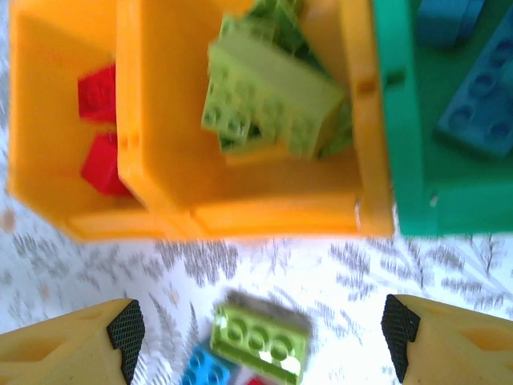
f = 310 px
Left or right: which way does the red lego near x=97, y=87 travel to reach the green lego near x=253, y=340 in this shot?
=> right
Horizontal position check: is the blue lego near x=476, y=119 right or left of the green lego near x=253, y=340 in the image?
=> right
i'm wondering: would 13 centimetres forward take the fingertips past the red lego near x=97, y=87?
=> no
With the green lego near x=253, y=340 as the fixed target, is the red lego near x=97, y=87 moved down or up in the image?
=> down
